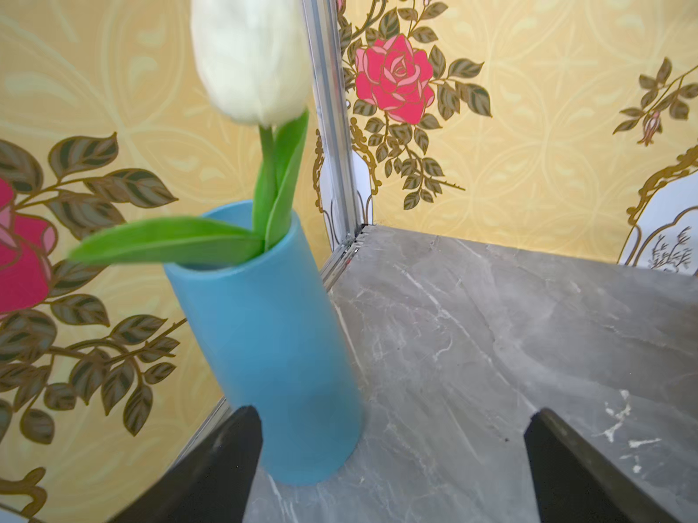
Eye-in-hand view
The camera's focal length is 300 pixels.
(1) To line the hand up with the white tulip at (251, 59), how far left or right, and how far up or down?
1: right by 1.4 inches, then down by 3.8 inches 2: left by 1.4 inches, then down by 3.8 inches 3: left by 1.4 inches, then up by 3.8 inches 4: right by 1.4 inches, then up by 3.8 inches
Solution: 3
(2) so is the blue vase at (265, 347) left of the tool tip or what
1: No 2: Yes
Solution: 2
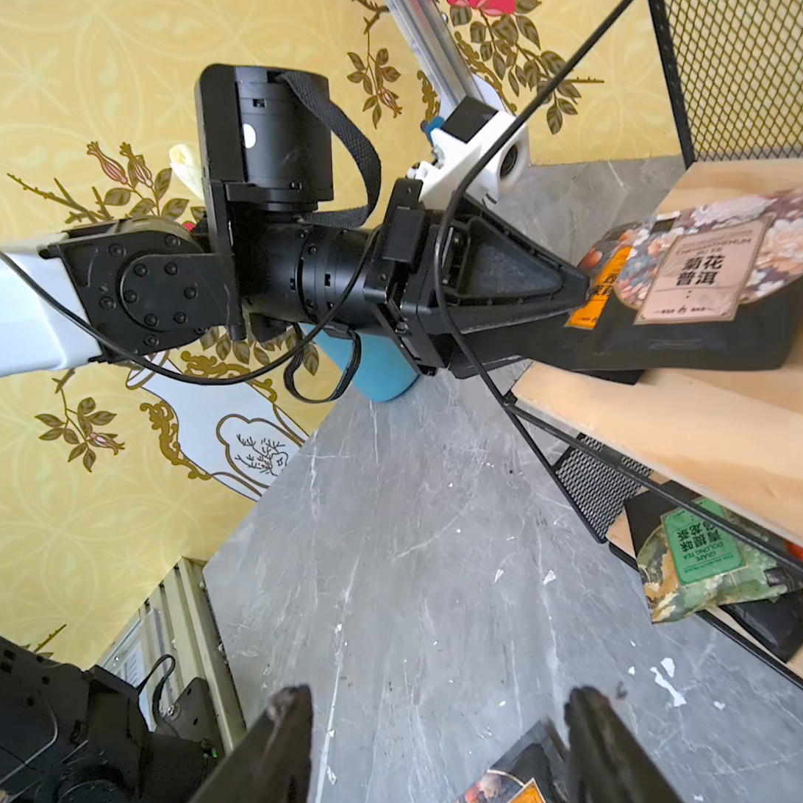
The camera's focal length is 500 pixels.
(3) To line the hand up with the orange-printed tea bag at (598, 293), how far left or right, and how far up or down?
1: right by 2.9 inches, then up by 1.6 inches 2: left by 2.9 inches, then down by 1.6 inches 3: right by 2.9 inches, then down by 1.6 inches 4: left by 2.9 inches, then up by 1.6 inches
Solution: 1
